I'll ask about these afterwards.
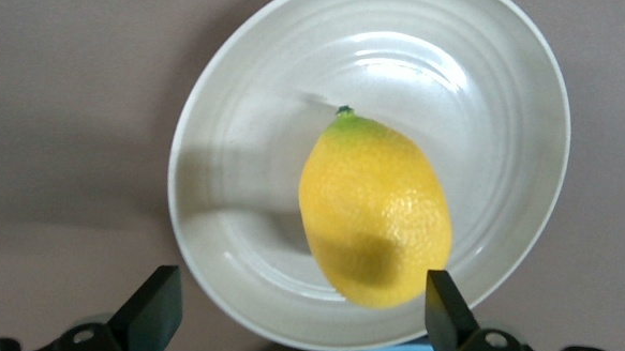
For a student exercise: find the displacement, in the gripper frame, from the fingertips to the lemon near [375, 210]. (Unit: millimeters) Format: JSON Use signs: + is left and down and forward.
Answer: {"left_mm": -27, "down_mm": -34, "forward_mm": -7}
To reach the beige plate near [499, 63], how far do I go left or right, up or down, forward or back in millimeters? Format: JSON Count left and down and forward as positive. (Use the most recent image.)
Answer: {"left_mm": -93, "down_mm": -92, "forward_mm": 47}
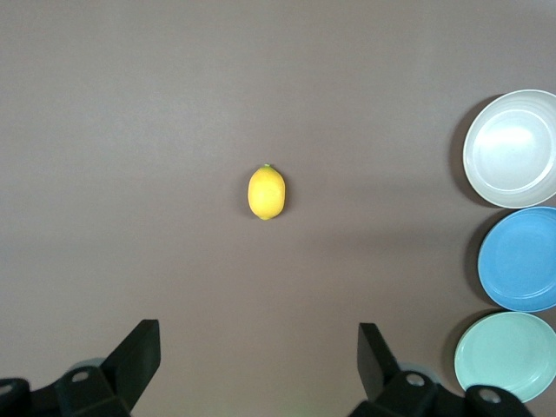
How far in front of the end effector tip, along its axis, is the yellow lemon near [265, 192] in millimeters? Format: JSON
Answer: {"result_mm": 386}
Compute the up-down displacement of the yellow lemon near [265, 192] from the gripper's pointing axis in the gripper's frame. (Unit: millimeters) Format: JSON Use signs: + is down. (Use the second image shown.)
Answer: {"down_mm": -61}
